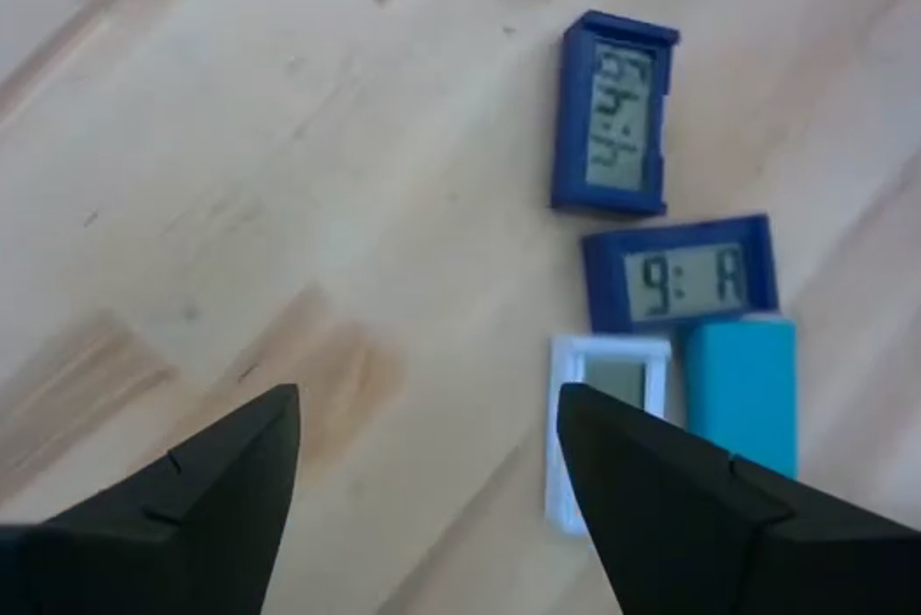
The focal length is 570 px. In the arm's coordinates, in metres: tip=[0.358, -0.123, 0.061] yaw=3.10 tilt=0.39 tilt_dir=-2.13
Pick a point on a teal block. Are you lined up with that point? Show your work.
Teal block: pixel (745, 396)
Going straight down, the gripper lands at: (370, 363)
Offset right in the picture ≈ 0.123 m
Offset up in the picture ≈ -0.012 m
Picture right, in the arm's axes = (cos(yaw), sin(yaw)) = (cos(3.10), sin(3.10)) = (-0.999, 0.042)
Picture up, in the arm's axes = (-sin(yaw), cos(yaw)) = (-0.042, -0.999)
Move = offset right × picture right + offset up × picture up = 0.123 × (-0.999, 0.042) + (-0.012) × (-0.042, -0.999) = (-0.122, 0.017) m
New position = tip + move = (0.358, -0.123) + (-0.122, 0.017) = (0.236, -0.106) m
Length of the move = √((-0.122)² + 0.017²) = 0.123 m
Lined up (within 0.02 m)? 0.123 ≥ 0.02, so no
